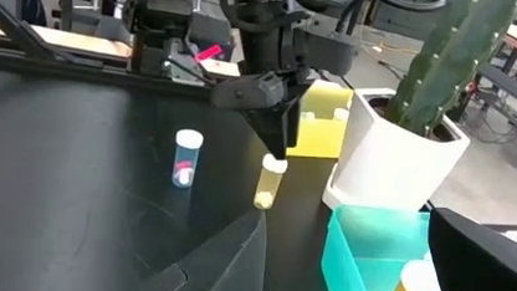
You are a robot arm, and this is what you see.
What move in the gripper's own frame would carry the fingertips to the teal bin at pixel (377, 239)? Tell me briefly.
Approximately 5.2 centimetres right, 17.2 centimetres down and 27.8 centimetres forward.

